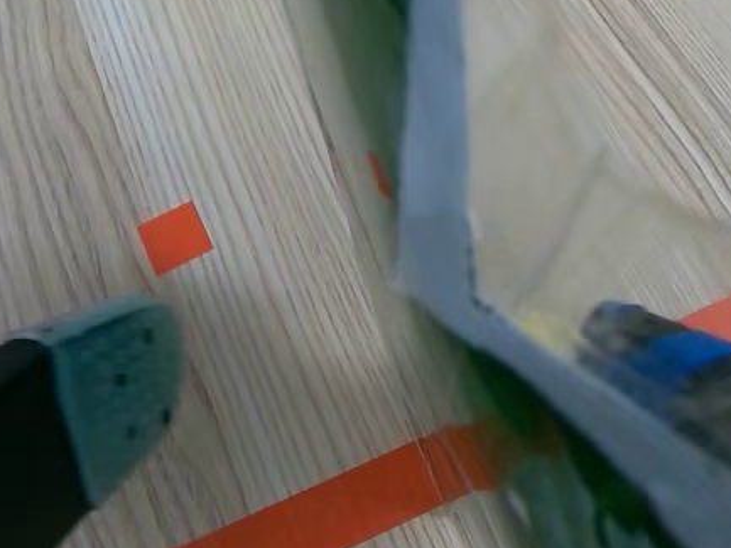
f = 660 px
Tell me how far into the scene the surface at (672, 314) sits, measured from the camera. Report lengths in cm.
Around 19.3 centimeters
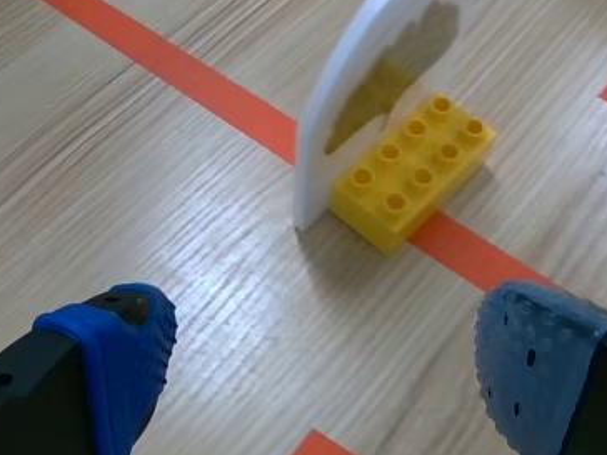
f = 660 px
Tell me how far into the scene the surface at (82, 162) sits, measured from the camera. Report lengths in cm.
Around 29.1 centimeters
